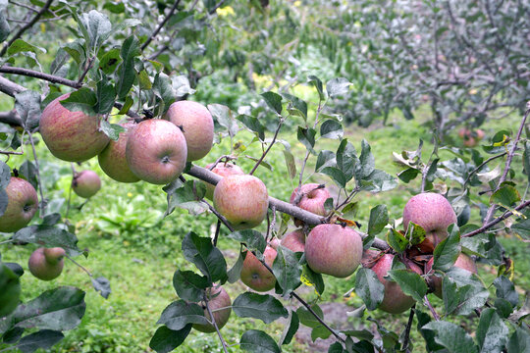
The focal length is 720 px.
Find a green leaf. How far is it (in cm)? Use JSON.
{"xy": [52, 310], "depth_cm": 75.2}
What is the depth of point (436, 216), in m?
0.94
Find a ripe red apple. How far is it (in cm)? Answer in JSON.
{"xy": [71, 132], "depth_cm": 80.4}
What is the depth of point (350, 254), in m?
0.89
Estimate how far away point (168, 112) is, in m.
0.86
